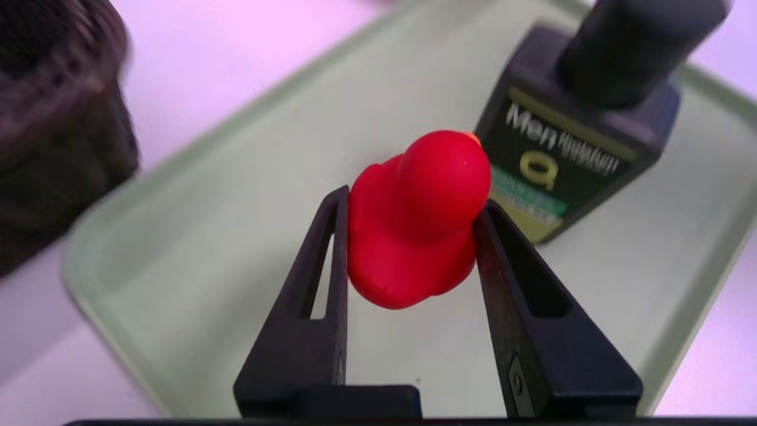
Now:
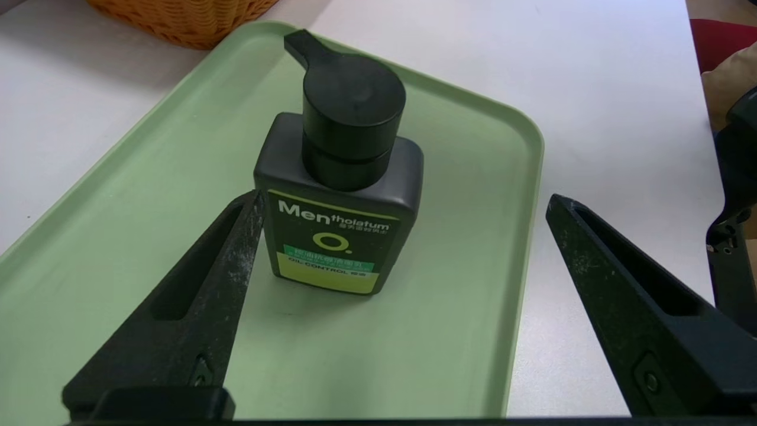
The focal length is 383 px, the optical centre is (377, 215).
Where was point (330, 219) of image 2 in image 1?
[557, 137]
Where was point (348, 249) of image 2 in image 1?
[550, 184]
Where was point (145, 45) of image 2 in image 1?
out of view
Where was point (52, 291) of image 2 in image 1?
[266, 145]
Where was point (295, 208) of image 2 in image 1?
[526, 115]
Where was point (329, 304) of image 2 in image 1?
hidden
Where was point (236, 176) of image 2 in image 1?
[432, 95]
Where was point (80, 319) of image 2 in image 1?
[281, 174]
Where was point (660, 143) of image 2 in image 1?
out of view
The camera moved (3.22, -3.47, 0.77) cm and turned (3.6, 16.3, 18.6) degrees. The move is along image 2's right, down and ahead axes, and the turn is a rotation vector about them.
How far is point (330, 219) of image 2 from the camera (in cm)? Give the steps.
Same point in image 1: (557, 137)
Lens distortion: small
Corrected for the turn = (557, 137) rotated by (-3.6, -16.3, -18.6) degrees = (410, 135)
Parallax in y = 135 - 219 = -84 px
Pixels from centre = 135 - 215 = -80 px
Depth = (focal length * move down - pixels from centre * move ahead) / parallax = (383 * (-3.47) - (-80) * 0.77) / (-84) = (-1329.01 - (-61.6)) / (-84) = -1267.41 / (-84) = 15.1 cm
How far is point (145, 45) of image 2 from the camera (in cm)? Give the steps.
Same point in image 1: out of view, so can't triangulate
Depth by eye: about 30.5 cm
